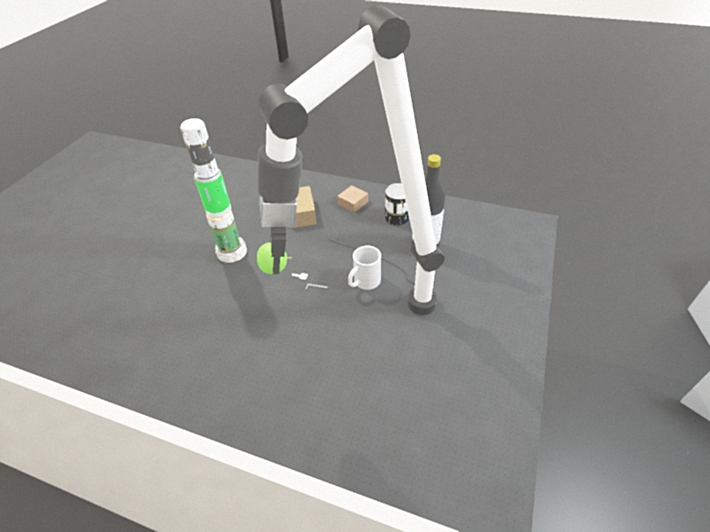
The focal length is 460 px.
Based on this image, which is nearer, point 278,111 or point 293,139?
point 278,111

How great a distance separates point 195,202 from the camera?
1518 millimetres

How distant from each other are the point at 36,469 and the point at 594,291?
7.322 ft

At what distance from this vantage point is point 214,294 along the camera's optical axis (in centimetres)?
123.2

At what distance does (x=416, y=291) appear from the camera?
1.129m

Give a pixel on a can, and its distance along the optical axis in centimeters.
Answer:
[396,205], 134.1 centimeters

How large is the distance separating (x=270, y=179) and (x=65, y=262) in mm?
969

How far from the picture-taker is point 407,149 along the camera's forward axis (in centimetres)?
80.0

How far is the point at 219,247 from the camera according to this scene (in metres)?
1.288

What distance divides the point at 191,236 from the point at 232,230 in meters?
0.218

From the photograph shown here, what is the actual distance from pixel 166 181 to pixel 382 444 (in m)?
1.188

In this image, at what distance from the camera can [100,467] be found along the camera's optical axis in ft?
3.158

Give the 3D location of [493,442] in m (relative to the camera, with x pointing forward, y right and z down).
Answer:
(0.930, 0.282, 0.357)

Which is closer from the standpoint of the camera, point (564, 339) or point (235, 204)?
point (235, 204)

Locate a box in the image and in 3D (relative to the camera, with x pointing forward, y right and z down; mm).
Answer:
(352, 199), at (1445, -7, -211)

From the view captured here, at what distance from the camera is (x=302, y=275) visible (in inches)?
49.84

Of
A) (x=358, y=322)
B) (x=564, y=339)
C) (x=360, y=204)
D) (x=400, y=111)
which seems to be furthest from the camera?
(x=564, y=339)

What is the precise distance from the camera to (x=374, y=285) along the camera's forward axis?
1220mm

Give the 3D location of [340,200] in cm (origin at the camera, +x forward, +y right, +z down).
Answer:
(146.4, -4.7, -20.8)
